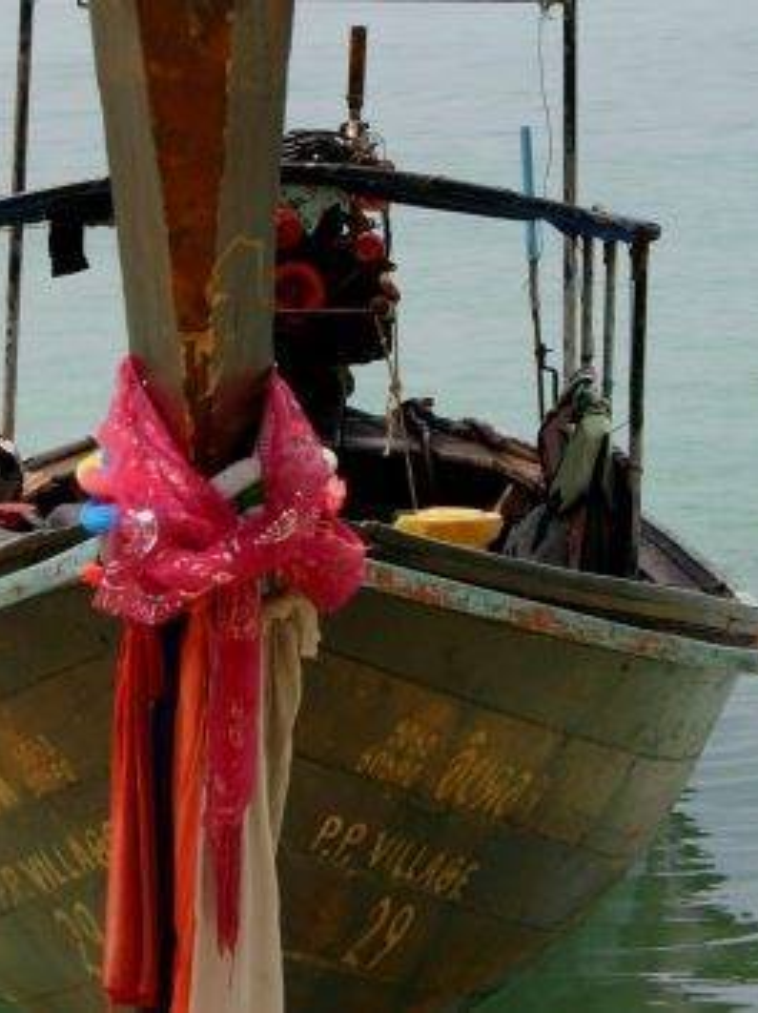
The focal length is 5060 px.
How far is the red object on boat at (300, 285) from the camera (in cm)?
1362.4
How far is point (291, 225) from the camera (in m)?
13.276
